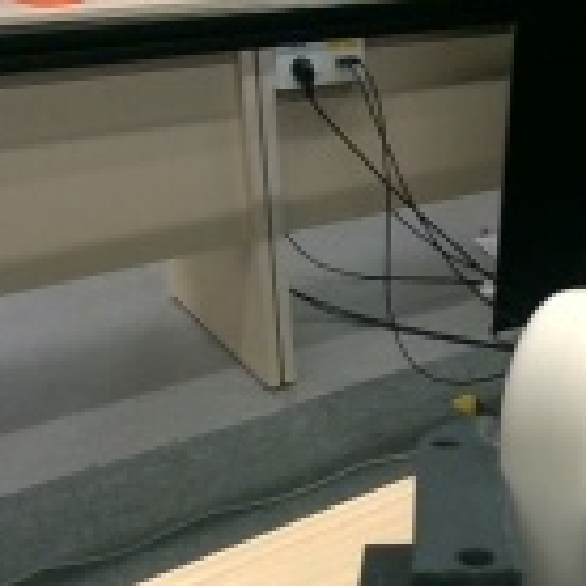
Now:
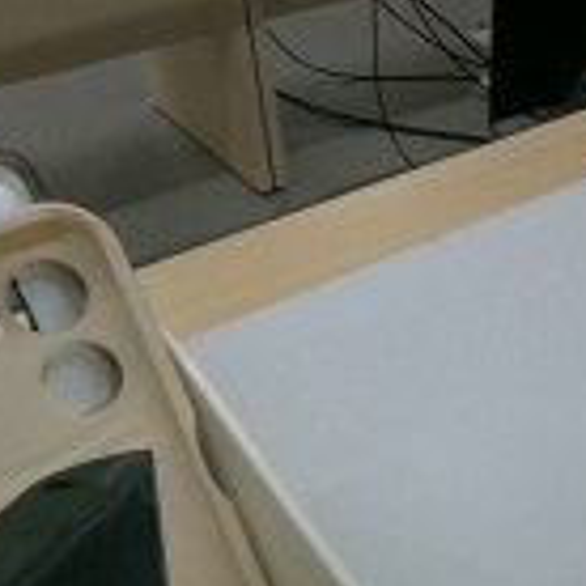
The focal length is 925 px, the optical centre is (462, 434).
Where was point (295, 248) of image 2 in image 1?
[324, 552]
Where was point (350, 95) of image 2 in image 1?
[360, 294]
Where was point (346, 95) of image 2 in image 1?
[356, 294]
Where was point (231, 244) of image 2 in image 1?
[264, 544]
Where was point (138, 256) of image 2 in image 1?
[145, 447]
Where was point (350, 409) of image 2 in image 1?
out of view
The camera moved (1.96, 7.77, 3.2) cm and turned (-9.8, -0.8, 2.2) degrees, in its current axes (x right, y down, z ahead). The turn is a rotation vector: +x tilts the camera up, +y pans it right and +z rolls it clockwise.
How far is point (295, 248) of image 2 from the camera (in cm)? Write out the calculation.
In image 1: (324, 552)
Lens distortion: small
Without the rotation = (324, 552) rotated by (9.8, 0.8, -2.2) degrees = (340, 398)
Shift in y = 398 - 248 = 150 px
Pixels from centre = 398 - 434 = -36 px
Depth = (focal length * move down - pixels from centre * move ahead) / shift = (925 * 7.77 - (-36) * 3.2) / 150 = (7187.25 - (-115.2)) / 150 = 7302.45 / 150 = 48.7 cm
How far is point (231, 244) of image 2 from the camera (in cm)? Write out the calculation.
In image 1: (264, 544)
Lens distortion: small
Without the rotation = (264, 544) rotated by (9.8, 0.8, -2.2) degrees = (280, 392)
Shift in y = 392 - 244 = 148 px
Pixels from centre = 392 - 434 = -42 px
Depth = (focal length * move down - pixels from centre * move ahead) / shift = (925 * 7.77 - (-42) * 3.2) / 148 = (7187.25 - (-134.4)) / 148 = 7321.65 / 148 = 49.5 cm
